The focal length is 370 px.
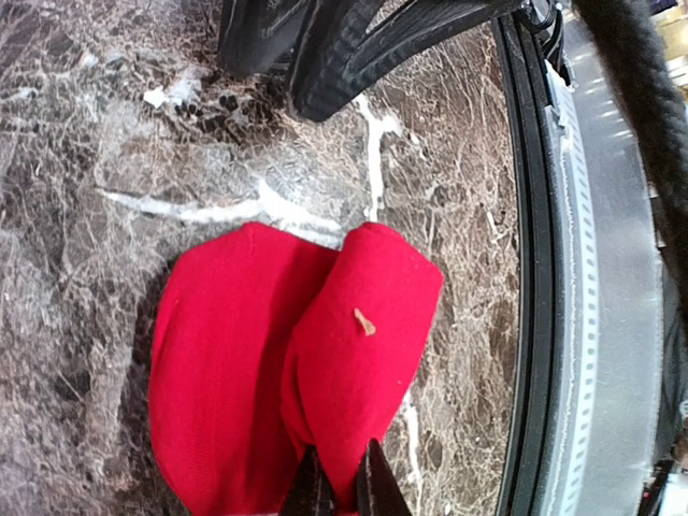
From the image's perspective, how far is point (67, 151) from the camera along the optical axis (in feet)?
0.24

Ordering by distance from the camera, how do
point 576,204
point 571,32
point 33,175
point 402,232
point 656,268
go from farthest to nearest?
point 656,268 → point 571,32 → point 576,204 → point 402,232 → point 33,175

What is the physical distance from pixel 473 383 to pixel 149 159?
145mm

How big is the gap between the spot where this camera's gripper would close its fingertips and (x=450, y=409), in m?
0.06

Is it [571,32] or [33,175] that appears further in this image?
[571,32]

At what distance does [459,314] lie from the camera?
0.14 metres

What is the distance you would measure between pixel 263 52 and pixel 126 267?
7.1 centimetres

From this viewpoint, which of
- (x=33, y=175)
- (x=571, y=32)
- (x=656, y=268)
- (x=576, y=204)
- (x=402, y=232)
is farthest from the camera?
(x=656, y=268)

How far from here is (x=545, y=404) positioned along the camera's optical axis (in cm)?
17.8

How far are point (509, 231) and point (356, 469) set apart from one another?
0.14m

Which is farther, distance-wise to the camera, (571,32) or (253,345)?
(571,32)

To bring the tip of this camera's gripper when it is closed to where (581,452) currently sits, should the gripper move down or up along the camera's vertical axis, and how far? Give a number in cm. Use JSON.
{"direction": "down", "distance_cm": 8.6}

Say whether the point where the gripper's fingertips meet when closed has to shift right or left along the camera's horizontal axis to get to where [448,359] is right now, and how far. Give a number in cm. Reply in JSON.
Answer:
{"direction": "right", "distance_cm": 4.2}

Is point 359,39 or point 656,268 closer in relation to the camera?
point 359,39

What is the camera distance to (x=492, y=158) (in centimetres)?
17.5

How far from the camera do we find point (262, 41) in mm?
92

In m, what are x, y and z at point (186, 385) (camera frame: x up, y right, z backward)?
(-0.028, -0.033, -0.074)

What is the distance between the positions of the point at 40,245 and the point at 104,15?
0.07m

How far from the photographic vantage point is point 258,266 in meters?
0.09

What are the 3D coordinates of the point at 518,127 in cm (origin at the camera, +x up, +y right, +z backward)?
(8.2, 11.4, -20.0)

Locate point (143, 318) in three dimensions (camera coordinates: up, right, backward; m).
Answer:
(-0.014, -0.047, -0.082)

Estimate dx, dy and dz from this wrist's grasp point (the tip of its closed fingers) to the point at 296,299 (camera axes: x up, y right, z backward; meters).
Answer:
(0.041, -0.012, -0.007)

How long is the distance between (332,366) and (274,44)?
0.09 meters

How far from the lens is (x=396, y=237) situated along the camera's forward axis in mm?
96

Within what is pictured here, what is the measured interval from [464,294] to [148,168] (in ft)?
0.41

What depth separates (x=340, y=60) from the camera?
7.8 cm

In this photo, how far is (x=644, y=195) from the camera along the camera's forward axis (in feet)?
1.47
